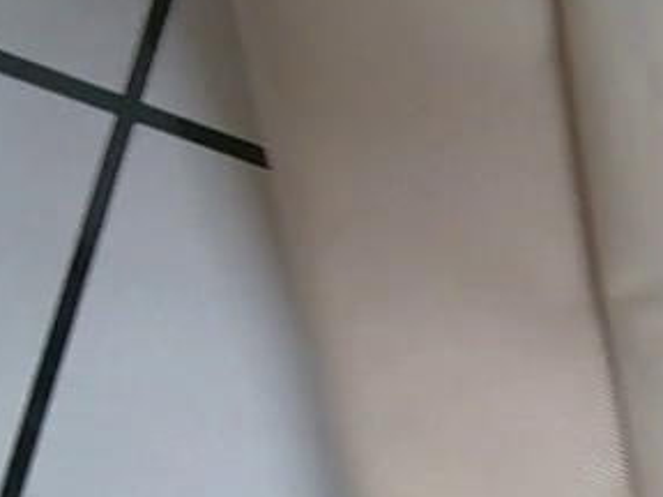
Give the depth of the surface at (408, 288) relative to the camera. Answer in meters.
Roughly 0.161 m.
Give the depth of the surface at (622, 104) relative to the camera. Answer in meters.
Roughly 0.161 m.
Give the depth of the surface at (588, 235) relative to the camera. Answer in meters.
Roughly 0.163 m.
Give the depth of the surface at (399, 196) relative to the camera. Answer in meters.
Roughly 0.160 m.
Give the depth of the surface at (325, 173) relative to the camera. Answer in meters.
Roughly 0.161 m.
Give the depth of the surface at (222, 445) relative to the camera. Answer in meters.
Roughly 0.181 m.
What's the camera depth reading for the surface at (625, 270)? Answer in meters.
Roughly 0.161 m.
